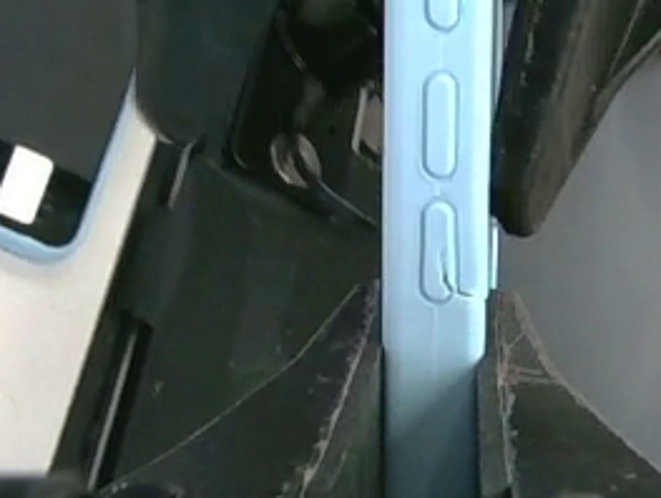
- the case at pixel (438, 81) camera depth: 10.9 cm
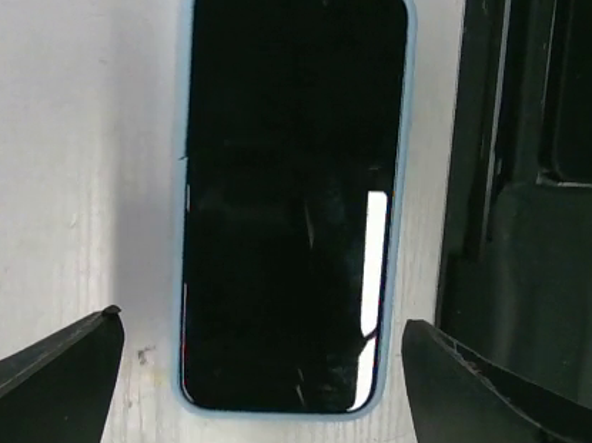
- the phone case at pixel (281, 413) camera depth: 20.4 cm
